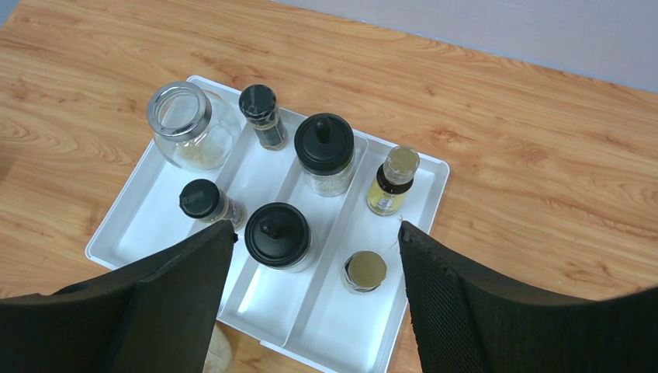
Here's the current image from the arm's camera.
### Compute the lateral displacement of the white divided tray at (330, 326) from the center of the fingertips. In millimeters, please. Format: JSON Use signs: + is right.
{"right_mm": 11}

### Depth reading at the white divided tray (millimeters)? Format: JSON
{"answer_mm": 393}

